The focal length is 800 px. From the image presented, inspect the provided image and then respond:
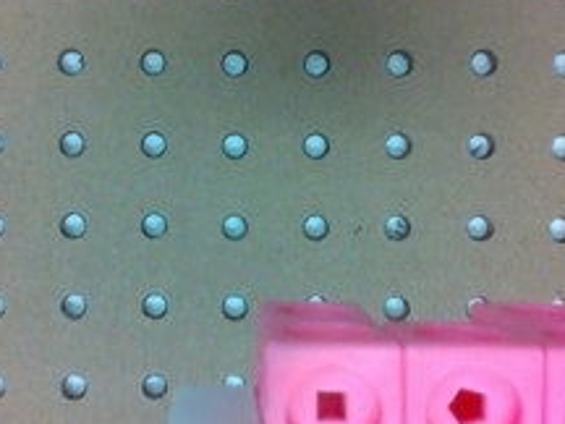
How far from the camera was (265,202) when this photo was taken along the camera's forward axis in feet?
0.815

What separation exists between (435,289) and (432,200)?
2.8 cm

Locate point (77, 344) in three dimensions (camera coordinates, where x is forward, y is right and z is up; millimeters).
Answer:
(249, -64, -41)

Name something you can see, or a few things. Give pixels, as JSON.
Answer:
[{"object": "pink block", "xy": [459, 406]}]

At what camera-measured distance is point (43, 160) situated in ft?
0.801

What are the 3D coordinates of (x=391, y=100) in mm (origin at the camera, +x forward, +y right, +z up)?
(248, 33, 34)

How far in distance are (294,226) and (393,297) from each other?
0.038 metres

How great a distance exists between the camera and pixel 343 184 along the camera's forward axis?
0.818ft

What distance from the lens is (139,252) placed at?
0.248 metres

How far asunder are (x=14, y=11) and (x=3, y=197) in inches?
2.24

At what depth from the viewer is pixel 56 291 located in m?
0.247

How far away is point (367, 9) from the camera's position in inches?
9.68

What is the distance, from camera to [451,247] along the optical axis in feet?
0.828

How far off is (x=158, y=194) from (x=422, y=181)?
82 mm

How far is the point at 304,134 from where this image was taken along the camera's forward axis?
0.248 metres
